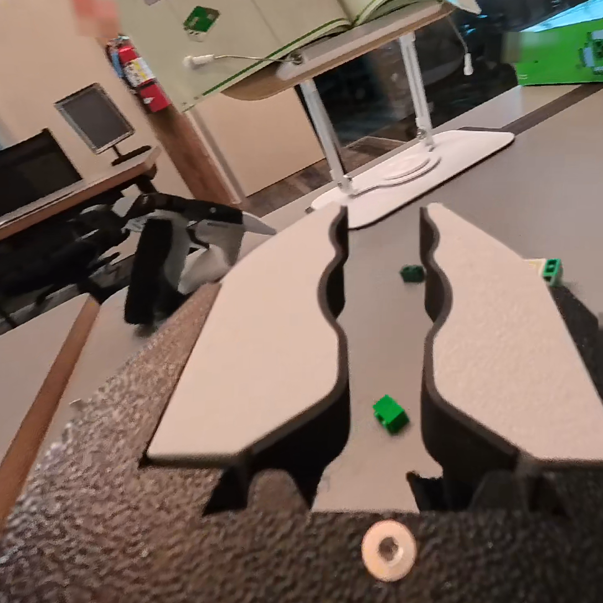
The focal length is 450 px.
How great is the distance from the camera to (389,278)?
1.097ft

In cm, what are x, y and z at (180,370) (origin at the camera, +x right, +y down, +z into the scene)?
(-1.9, 1.0, 8.3)

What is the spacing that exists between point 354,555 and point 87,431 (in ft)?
0.14

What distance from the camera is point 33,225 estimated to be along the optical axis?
168.8cm

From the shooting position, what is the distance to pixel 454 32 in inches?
103.73

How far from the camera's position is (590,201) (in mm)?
286

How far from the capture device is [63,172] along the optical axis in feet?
8.37

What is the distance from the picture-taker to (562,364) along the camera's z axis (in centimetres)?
7.2

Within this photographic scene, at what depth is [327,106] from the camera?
3793 millimetres

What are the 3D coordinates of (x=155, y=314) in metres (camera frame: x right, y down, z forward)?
(-0.130, 0.007, 0.463)

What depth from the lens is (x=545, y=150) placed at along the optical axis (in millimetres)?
388

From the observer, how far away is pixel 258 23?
0.37 metres

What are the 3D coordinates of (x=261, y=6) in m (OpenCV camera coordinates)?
(-0.033, -0.261, 0.373)
